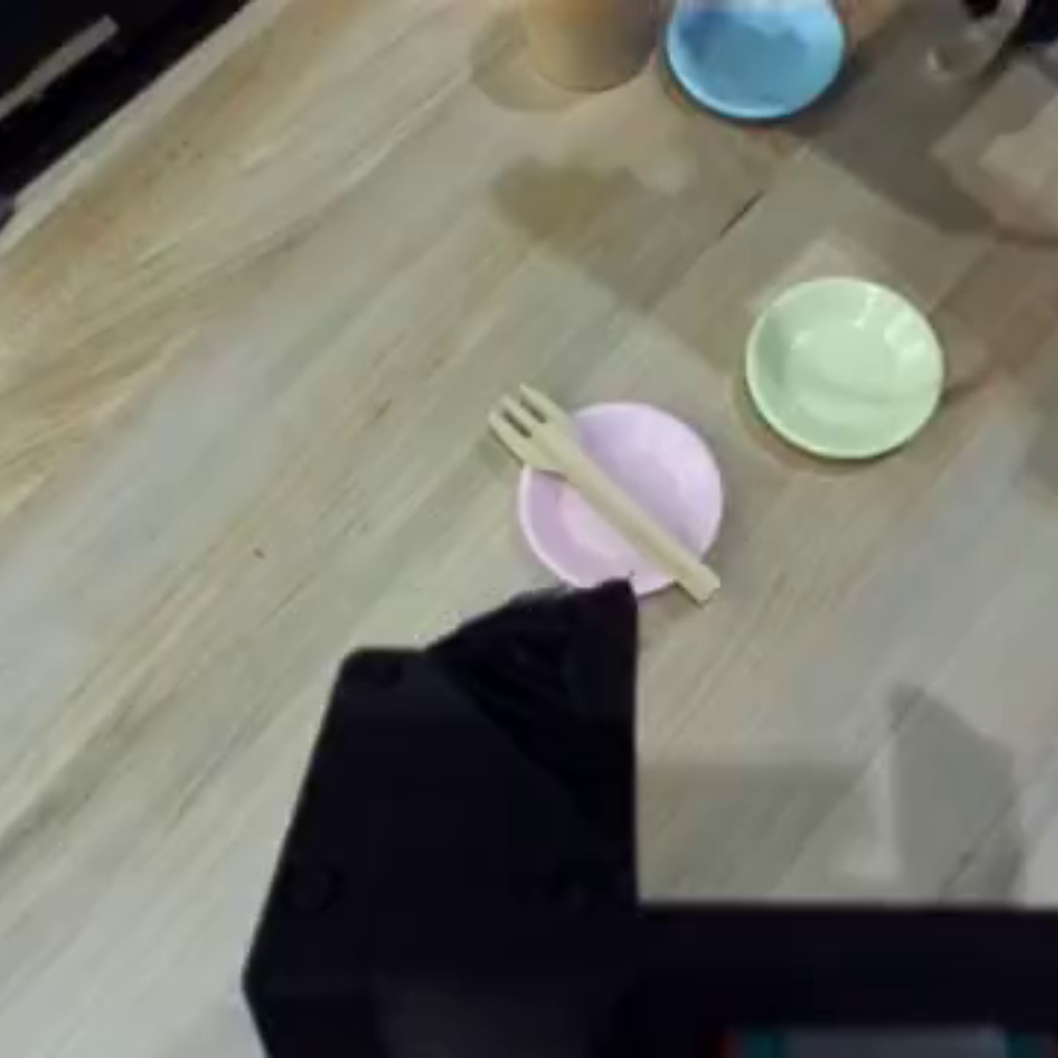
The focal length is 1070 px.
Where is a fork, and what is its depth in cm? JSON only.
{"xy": [606, 498], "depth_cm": 41.1}
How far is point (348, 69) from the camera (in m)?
0.48
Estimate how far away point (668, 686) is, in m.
0.40
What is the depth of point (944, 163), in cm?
47.3
